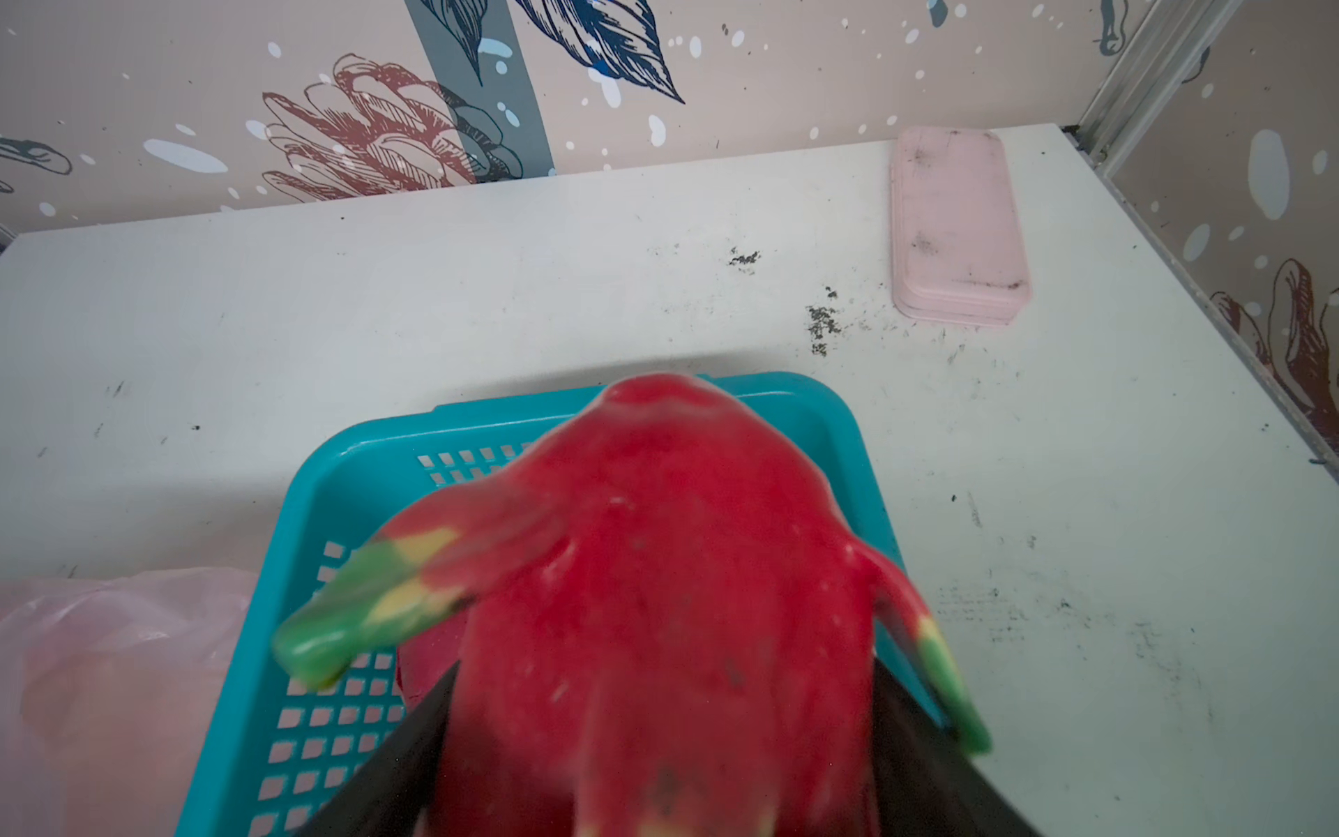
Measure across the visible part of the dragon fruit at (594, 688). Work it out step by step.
Actual size ≈ 7.4 cm
Opposite edges: (438, 782), (853, 534)
Size in the image = √((853 − 438)² + (782 − 534)²) = 483 px
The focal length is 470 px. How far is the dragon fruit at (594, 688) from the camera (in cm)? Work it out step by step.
Distance = focal length × actual size ÷ size in the image = 470 × 7.4 ÷ 483 = 7.2 cm
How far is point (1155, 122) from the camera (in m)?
0.444
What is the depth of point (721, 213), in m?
0.445
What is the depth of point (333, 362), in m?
0.392
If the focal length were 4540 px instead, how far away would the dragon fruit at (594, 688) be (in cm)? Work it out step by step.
Distance = focal length × actual size ÷ size in the image = 4540 × 7.4 ÷ 483 = 69.6 cm
